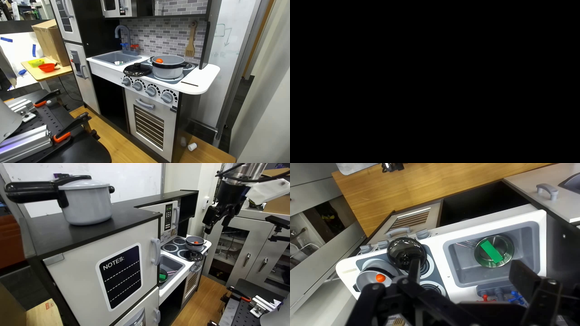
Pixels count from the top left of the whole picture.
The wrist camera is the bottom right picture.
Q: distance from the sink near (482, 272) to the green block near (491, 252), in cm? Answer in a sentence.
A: The sink near (482, 272) and the green block near (491, 252) sit about 7.7 centimetres from each other.
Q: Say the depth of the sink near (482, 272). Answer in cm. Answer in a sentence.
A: From where the picture was taken, the sink near (482, 272) is about 56.2 centimetres away.
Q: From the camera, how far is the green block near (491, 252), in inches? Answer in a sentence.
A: The camera sees the green block near (491, 252) at a depth of 21.2 inches.
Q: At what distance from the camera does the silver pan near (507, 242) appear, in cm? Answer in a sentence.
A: From the viewpoint of this photo, the silver pan near (507, 242) is 52.4 centimetres away.
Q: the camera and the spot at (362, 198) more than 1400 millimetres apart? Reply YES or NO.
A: NO
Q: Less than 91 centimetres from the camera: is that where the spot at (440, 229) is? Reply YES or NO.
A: YES
